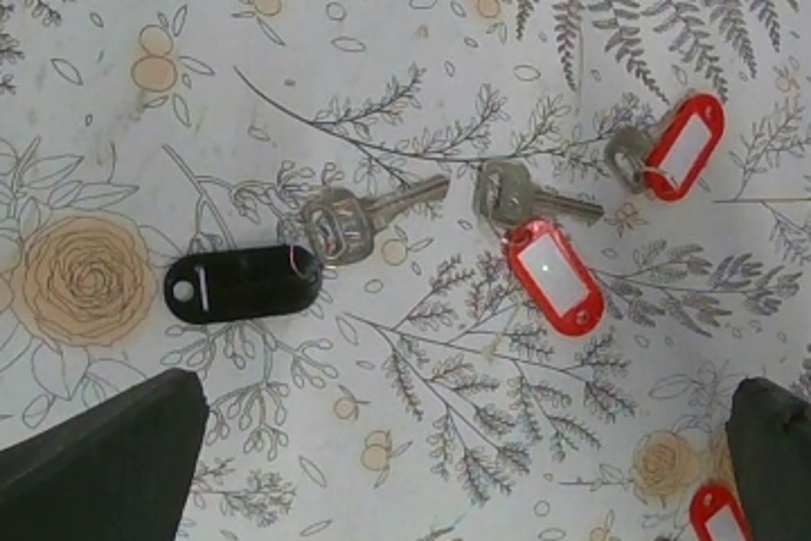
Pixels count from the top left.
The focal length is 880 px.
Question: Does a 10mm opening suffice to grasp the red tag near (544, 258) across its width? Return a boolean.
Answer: false

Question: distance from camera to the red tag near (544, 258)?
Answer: around 316mm

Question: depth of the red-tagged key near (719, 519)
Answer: around 356mm

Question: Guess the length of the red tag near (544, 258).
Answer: around 47mm

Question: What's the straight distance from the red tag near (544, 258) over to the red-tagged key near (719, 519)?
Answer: around 135mm

